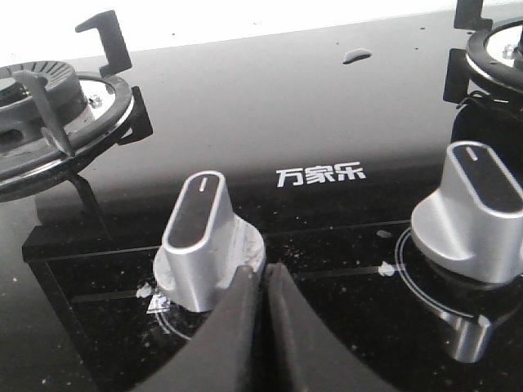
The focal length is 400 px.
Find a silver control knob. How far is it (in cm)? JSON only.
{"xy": [207, 241], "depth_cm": 13.0}
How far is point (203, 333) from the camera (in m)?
0.069
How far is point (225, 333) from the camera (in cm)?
6.8
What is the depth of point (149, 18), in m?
0.525
